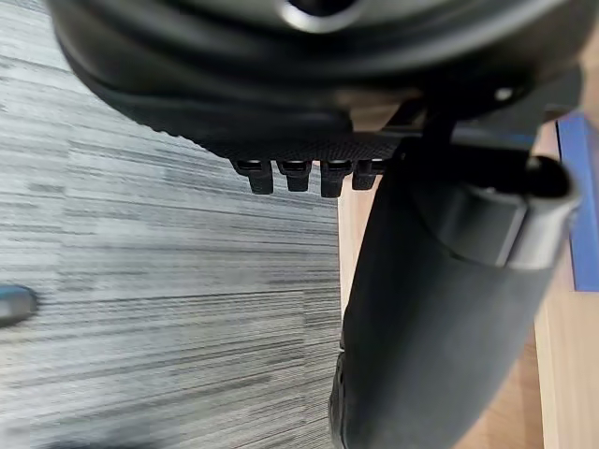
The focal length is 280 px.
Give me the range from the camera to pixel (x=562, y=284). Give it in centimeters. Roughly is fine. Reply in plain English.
In camera coordinates, pixel (x=562, y=284) has a depth of 44 cm.

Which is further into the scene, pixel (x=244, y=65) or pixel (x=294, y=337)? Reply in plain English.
Comparing how far pixel (x=244, y=65) and pixel (x=294, y=337) are from the camera, the farther is pixel (x=294, y=337).

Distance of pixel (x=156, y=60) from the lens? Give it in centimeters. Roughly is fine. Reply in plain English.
Pixel (x=156, y=60) is at a depth of 4 cm.

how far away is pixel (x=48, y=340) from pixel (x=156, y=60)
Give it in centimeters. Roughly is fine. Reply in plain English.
Pixel (x=156, y=60) and pixel (x=48, y=340) sit about 61 cm from each other.

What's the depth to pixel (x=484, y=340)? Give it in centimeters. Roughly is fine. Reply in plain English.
The distance from the camera to pixel (x=484, y=340) is 5 cm.

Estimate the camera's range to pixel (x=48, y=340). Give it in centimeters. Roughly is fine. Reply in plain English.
Pixel (x=48, y=340) is at a depth of 45 cm.

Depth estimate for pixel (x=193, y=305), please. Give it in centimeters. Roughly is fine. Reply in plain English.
The range from the camera to pixel (x=193, y=305) is 58 cm.

